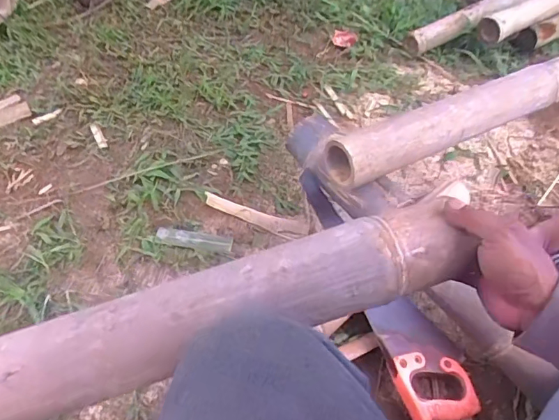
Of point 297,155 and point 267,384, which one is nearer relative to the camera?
point 267,384

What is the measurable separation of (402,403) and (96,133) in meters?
0.814

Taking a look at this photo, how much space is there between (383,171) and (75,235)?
54.5cm

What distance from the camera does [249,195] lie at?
3.175 ft

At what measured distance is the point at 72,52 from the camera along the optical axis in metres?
1.214

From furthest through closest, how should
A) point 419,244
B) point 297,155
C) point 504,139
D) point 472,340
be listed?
point 504,139 → point 297,155 → point 472,340 → point 419,244

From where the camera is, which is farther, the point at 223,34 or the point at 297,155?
the point at 223,34

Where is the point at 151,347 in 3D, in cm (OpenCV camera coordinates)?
(-10.8, 11.7, 40.0)

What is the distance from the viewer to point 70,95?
3.586 feet

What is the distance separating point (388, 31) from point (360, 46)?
18.9cm

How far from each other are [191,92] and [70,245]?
50.2 centimetres

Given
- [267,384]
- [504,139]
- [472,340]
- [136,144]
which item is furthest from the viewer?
[504,139]

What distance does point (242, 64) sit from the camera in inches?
49.53

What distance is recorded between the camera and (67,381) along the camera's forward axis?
1.279ft

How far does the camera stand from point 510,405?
74.5 cm

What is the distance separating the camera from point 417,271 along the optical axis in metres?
0.445

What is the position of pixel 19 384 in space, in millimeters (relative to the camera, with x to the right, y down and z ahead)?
(-213, 142, 385)

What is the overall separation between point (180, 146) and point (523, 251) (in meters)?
0.770

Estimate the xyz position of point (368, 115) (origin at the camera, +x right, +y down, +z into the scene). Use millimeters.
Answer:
(234, -249, 1241)

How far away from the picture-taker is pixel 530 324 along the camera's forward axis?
1.313 feet

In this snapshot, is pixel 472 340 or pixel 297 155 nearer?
pixel 472 340

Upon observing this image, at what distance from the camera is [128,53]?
1225 mm

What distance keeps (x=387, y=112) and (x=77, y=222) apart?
2.673 ft
